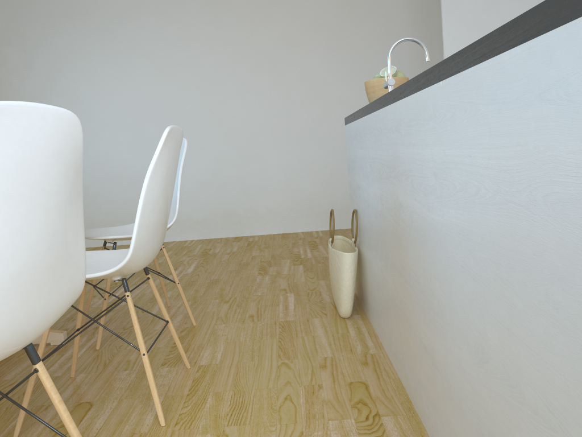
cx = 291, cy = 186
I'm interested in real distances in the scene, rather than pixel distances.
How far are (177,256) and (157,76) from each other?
71.3 inches

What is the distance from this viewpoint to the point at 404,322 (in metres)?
1.56

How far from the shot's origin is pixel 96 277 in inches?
58.0

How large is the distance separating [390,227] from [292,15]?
11.9 feet

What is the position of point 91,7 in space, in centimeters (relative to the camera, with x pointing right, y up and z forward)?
(-191, 171, 481)

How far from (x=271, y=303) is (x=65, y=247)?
69.9 inches

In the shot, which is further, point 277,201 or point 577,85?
point 277,201

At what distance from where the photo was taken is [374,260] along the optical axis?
6.73 feet

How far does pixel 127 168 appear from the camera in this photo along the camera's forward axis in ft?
16.1

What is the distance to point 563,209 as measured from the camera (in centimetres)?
61

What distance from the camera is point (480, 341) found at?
925 millimetres

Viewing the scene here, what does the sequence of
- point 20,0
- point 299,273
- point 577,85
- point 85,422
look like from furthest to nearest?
1. point 20,0
2. point 299,273
3. point 85,422
4. point 577,85

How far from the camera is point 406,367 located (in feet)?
5.18

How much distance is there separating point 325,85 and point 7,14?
311 cm

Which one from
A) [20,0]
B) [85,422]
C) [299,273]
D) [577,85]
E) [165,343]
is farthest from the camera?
[20,0]

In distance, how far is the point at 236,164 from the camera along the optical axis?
4.92 meters

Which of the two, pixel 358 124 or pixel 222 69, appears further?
pixel 222 69

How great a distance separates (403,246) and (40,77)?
4.51 metres

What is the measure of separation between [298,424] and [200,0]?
426cm

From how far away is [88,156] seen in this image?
490 cm

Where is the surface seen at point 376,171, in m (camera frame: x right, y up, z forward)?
(0.32, 0.06, 1.86)

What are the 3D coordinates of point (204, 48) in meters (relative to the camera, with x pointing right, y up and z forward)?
(-0.84, 1.33, 4.85)

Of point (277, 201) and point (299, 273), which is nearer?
point (299, 273)
